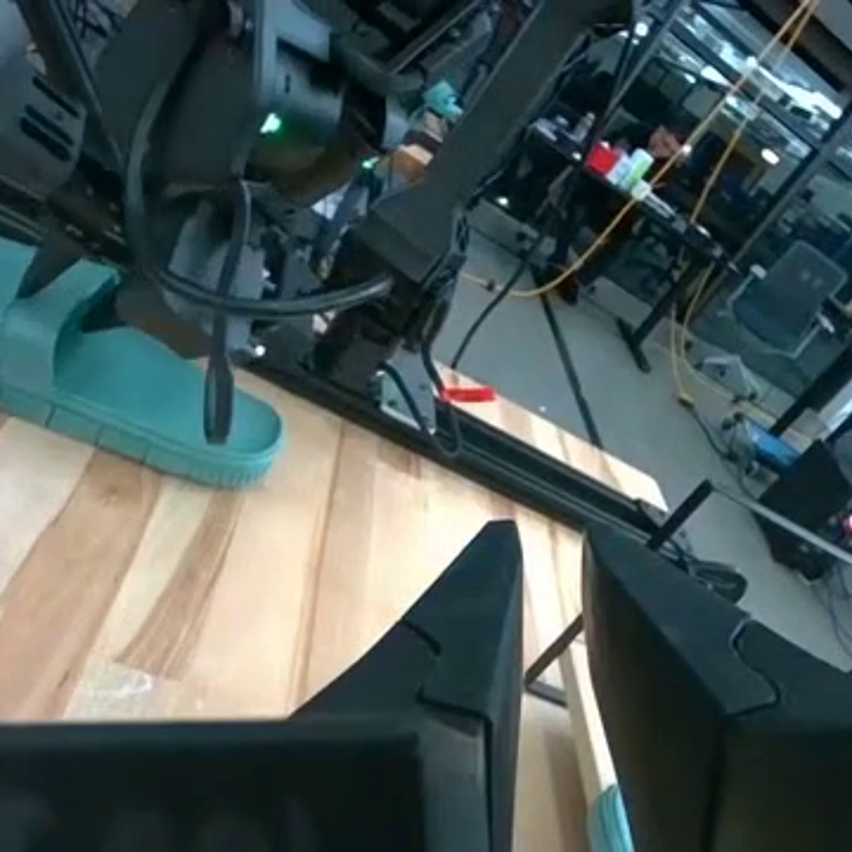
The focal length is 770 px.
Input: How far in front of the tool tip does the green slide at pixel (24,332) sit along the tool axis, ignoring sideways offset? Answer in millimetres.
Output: Roughly 288 millimetres.
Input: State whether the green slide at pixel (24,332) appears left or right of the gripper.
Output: Left.
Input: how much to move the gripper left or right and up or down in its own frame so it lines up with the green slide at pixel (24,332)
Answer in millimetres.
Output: 253 millimetres to the left, 41 millimetres down.
